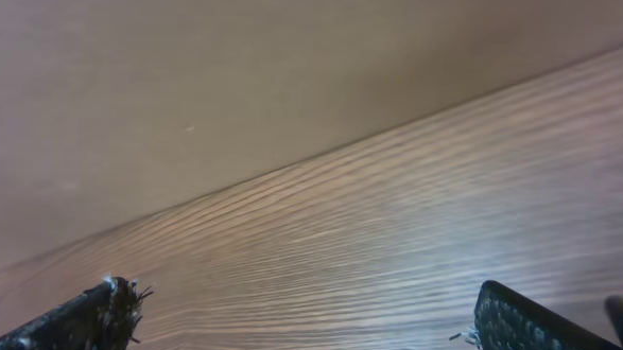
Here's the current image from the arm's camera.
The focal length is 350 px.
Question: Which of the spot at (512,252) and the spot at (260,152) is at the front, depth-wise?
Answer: The spot at (512,252)

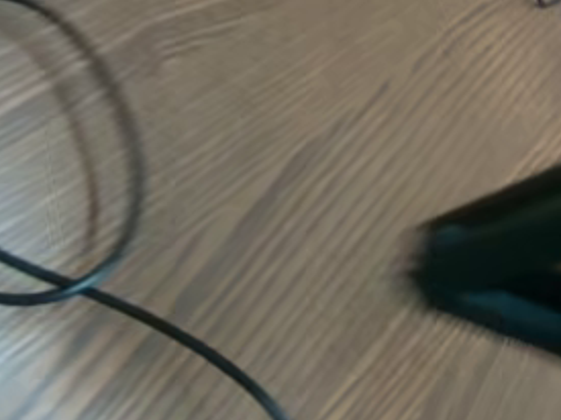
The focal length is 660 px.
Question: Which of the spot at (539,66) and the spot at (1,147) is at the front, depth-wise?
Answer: The spot at (1,147)

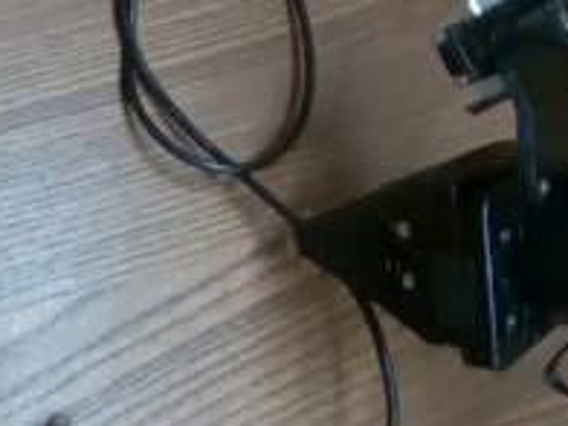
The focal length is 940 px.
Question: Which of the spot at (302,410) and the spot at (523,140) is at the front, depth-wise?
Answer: The spot at (523,140)

